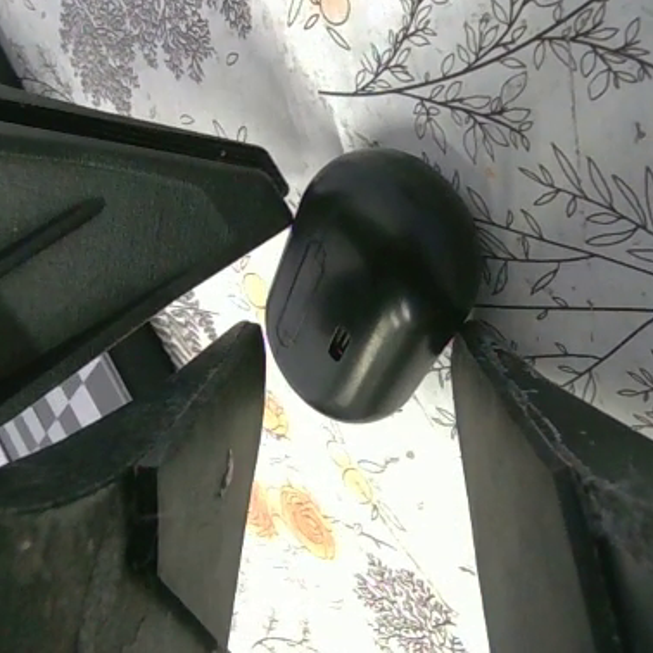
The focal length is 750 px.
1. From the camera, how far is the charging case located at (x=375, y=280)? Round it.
~13 centimetres
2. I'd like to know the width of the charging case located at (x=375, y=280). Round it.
~4 centimetres
